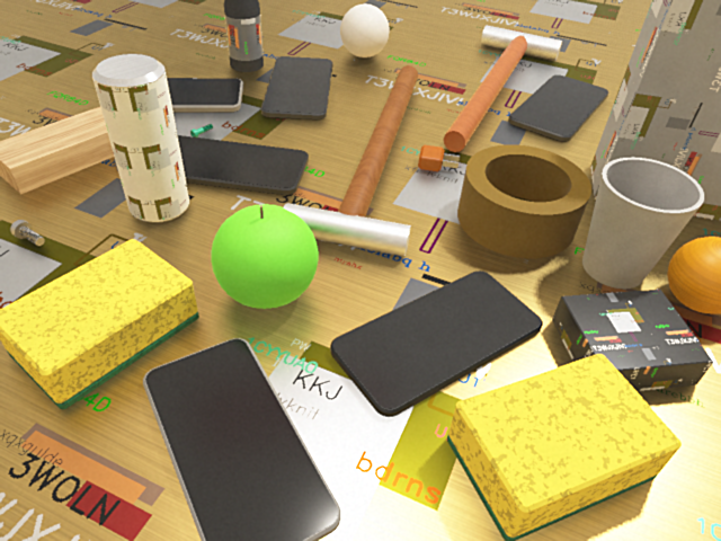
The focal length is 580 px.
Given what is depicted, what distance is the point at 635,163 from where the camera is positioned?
470 mm

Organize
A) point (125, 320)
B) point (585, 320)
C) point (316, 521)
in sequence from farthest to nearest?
1. point (585, 320)
2. point (125, 320)
3. point (316, 521)

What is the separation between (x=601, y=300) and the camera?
1.417ft

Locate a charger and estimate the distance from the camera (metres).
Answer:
(436, 159), 0.590 metres

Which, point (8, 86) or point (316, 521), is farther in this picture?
point (8, 86)

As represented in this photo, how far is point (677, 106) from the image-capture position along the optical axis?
1.641 feet

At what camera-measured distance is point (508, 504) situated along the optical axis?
31.0 centimetres

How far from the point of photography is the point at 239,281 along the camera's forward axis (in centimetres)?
40.4

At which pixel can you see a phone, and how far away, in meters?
(433, 342), 0.420 meters

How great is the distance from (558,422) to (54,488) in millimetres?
294

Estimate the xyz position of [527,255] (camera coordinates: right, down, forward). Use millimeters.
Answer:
(145, -13, 503)

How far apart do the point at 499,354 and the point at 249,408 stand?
0.181 metres

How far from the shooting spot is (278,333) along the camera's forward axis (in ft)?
1.409

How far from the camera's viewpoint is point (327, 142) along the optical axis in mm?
633

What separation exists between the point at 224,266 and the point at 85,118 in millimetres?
303

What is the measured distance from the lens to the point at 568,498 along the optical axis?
0.311 metres

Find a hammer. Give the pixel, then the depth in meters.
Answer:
[364,184], 0.533 meters

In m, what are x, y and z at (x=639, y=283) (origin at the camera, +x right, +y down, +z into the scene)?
(0.233, 0.011, 0.484)

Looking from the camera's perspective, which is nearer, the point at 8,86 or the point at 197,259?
the point at 197,259

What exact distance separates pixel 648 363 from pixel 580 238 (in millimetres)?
169

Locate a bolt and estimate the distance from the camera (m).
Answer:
(26, 232), 0.483 m
